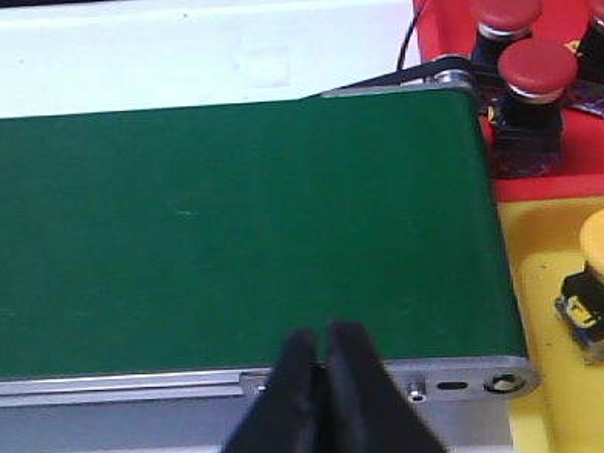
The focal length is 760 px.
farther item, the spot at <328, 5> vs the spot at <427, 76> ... the spot at <328, 5>
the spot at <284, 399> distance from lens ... 9.1 cm
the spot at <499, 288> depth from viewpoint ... 30.8 cm
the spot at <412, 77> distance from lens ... 39.2 cm
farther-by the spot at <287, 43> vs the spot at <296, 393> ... 43.1 cm
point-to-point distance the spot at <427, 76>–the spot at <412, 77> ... 0.8 cm
